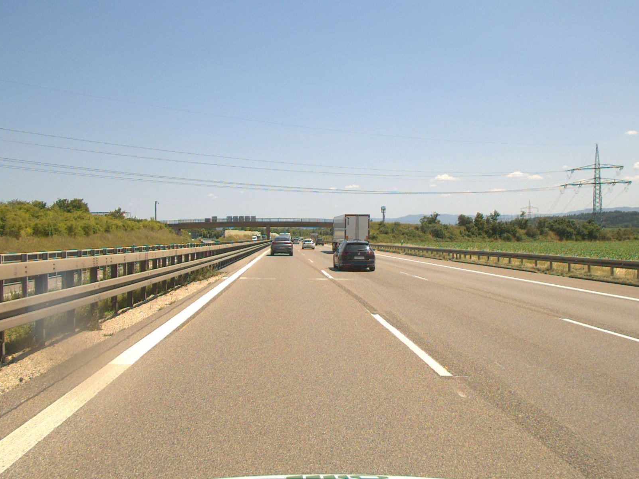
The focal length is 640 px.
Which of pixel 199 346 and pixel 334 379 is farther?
pixel 199 346

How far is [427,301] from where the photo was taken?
15.6 meters

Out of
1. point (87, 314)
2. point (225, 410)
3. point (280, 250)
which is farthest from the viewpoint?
point (280, 250)

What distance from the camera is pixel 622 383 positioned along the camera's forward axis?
7.04 metres

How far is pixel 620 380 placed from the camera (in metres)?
7.16

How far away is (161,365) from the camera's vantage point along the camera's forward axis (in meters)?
7.55

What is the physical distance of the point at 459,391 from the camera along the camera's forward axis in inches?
258

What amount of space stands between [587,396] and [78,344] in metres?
6.74

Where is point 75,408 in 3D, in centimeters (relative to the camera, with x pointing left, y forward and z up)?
(218, 572, -144)

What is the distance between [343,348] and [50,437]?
469cm

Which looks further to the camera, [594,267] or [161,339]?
[594,267]

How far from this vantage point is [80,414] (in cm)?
548

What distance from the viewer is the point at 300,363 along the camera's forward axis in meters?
7.87

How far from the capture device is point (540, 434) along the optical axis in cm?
512

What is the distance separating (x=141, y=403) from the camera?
5906 millimetres

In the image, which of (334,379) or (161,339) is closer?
(334,379)

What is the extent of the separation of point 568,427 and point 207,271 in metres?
20.5

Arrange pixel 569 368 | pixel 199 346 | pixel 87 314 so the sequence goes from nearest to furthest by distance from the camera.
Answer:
1. pixel 569 368
2. pixel 199 346
3. pixel 87 314

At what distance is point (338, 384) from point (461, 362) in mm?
2109

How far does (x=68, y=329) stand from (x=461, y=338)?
20.8 feet

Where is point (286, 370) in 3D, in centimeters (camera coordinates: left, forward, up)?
(38, 746, -144)

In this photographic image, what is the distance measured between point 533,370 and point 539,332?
3.31 metres

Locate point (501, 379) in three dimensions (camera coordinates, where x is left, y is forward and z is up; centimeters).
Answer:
(-200, 714, -146)
